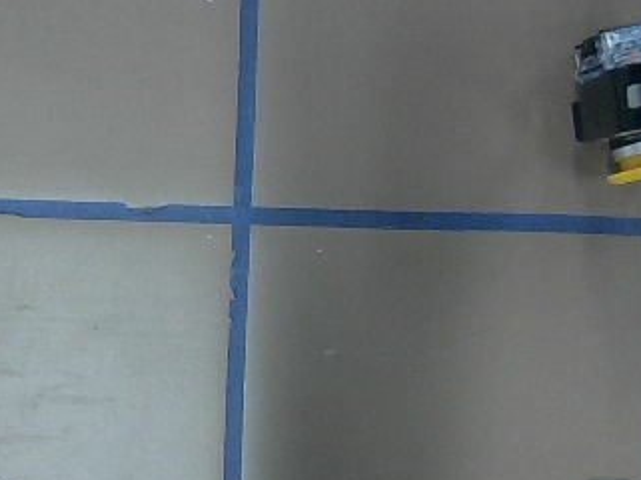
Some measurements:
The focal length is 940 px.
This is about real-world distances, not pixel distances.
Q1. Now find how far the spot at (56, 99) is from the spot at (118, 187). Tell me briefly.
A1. Best guess: 2.3 in.

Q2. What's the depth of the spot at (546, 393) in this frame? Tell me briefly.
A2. Looks like 20.6 in.

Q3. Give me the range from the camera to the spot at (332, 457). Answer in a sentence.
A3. The depth is 20.3 in.

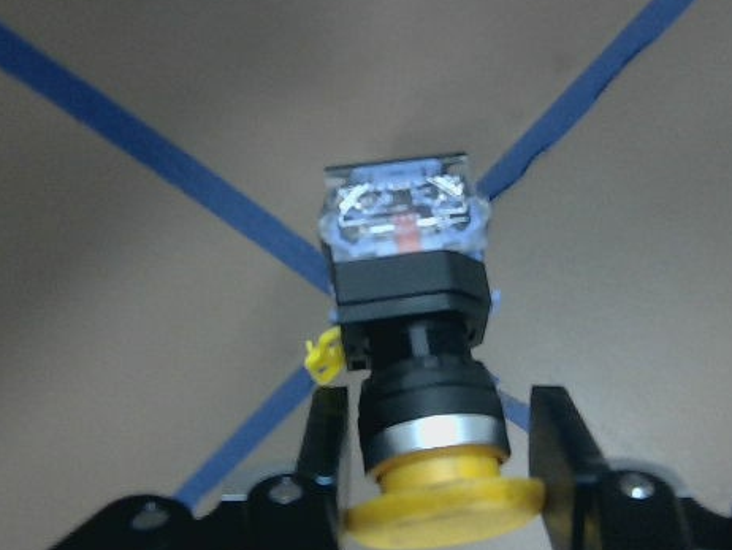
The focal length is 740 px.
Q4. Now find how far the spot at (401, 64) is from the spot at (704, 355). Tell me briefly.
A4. Best guess: 5.8 in.

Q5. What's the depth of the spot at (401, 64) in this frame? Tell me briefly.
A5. Looks like 8.3 in.

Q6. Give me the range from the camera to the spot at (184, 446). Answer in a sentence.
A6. The depth is 9.2 in.

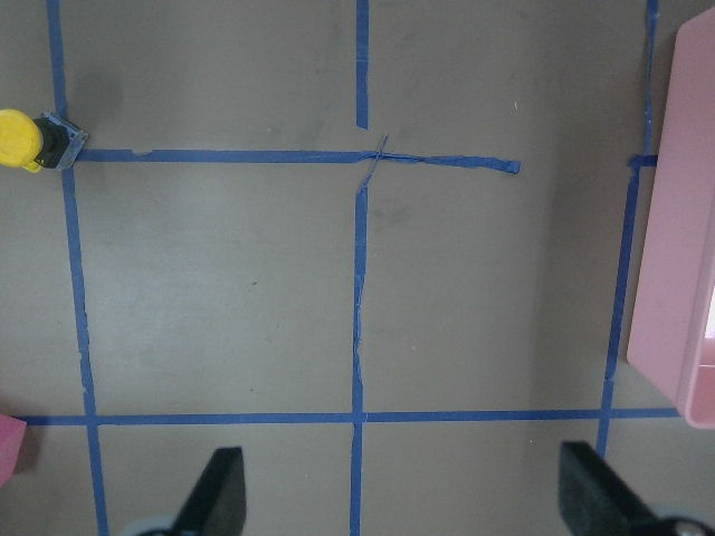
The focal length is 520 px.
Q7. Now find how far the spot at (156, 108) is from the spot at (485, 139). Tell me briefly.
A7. Best guess: 10.7 in.

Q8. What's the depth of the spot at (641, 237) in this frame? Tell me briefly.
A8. Looks like 18.1 in.

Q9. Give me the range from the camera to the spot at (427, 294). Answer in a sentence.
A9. The depth is 18.2 in.

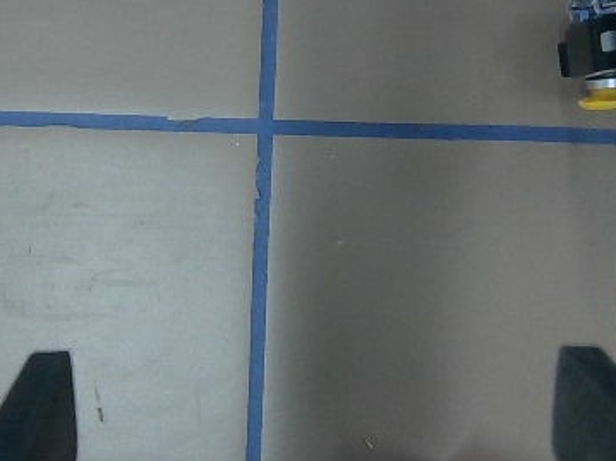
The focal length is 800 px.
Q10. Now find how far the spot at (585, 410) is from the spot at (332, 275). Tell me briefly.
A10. Best guess: 15.4 in.

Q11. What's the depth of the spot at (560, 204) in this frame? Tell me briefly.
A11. Looks like 20.7 in.

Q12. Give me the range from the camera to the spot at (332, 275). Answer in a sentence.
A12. The depth is 20.7 in.

